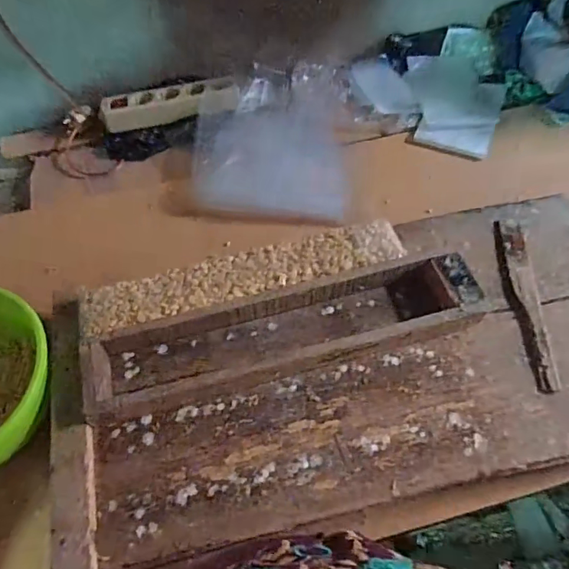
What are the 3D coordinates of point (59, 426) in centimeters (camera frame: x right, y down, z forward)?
(-22.3, 14.1, 44.1)

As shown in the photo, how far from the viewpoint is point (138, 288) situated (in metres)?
0.514

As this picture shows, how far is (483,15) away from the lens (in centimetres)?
85.5

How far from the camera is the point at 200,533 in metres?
0.405

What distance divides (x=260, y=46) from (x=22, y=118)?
0.459 meters

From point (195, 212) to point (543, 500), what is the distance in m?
1.130

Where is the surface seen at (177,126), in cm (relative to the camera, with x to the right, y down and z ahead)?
(-18.6, -27.4, 79.3)

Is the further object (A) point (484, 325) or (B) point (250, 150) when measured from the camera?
(B) point (250, 150)

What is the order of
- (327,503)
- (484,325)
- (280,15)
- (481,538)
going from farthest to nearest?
1. (481,538)
2. (280,15)
3. (484,325)
4. (327,503)

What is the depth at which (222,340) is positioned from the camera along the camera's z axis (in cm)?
51.8

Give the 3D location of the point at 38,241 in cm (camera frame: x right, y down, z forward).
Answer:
(-33.4, -5.8, 60.5)

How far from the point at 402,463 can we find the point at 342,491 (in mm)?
65

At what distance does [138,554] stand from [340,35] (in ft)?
2.688

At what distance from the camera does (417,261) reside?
53.7 cm

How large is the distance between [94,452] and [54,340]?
0.144 meters

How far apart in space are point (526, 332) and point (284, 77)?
58.1cm

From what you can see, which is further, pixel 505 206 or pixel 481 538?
pixel 481 538

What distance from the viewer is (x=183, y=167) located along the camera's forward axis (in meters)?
0.739

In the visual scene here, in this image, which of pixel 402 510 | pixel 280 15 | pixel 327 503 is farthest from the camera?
pixel 280 15

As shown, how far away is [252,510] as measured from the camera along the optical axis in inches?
16.53

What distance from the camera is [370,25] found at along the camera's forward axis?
0.812 meters

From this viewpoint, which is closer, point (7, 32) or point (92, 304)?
point (92, 304)

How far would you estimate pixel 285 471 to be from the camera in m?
0.441
